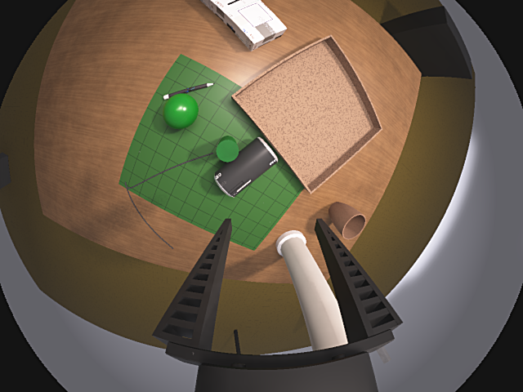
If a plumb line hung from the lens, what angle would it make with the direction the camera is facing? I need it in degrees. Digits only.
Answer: 27
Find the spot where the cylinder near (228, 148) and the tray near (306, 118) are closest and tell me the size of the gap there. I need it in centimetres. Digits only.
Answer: 5.2
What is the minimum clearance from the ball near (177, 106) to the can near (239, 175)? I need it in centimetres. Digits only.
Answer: 10.4
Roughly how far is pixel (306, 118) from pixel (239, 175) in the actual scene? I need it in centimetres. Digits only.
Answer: 20.2
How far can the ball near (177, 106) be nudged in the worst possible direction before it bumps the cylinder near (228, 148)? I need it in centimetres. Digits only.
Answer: 6.4
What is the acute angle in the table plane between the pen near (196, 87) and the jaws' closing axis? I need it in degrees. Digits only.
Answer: 9
